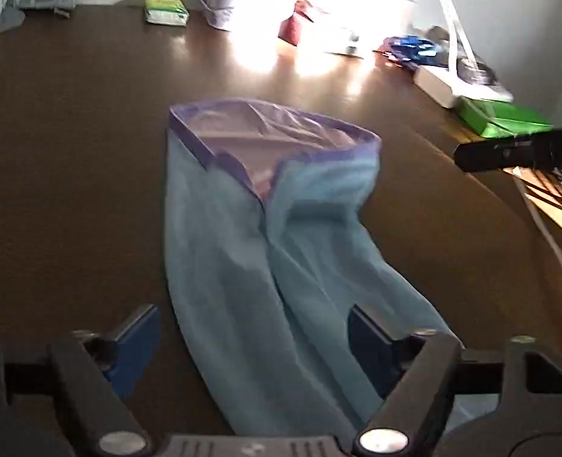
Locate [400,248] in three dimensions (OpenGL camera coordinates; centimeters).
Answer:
(8.1, -1.4, -29.8)

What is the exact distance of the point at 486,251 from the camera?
32.1 cm

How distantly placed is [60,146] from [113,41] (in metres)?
0.194

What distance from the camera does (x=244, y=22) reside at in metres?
0.497

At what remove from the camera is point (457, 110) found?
498 millimetres

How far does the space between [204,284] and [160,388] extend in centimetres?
6.1

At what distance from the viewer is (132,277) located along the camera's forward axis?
8.85 inches

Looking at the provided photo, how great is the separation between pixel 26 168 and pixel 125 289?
0.116 meters

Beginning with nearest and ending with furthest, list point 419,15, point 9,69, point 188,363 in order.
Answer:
point 188,363
point 9,69
point 419,15

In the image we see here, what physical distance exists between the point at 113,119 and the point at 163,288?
6.34 inches

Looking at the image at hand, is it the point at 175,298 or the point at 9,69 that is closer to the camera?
the point at 175,298

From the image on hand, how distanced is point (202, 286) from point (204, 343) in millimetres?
34

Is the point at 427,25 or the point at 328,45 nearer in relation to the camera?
the point at 328,45

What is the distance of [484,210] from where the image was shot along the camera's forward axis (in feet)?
1.189

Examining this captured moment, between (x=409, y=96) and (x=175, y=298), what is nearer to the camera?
(x=175, y=298)

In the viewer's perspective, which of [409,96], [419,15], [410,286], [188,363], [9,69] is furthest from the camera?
[419,15]

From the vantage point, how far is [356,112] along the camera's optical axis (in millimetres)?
424

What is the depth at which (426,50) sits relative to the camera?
54.2 cm

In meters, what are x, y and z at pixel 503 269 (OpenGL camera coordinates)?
(0.170, -0.033, -0.312)

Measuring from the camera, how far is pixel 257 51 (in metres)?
0.472

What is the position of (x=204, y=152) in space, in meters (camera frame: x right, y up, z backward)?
(-0.052, 0.051, -0.297)

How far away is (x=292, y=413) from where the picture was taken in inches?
7.59

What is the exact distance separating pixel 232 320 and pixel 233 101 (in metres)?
0.217
